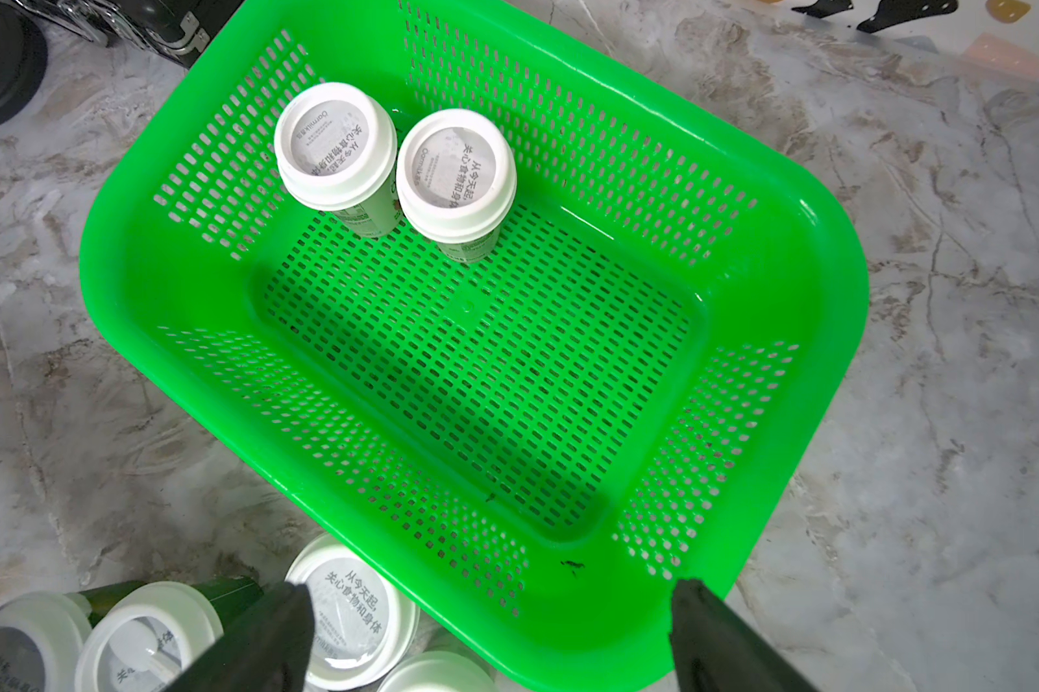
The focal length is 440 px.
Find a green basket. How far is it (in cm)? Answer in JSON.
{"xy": [541, 419], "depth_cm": 29.8}
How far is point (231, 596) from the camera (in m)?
0.270
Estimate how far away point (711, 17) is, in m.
0.346
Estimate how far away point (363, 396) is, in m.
0.309
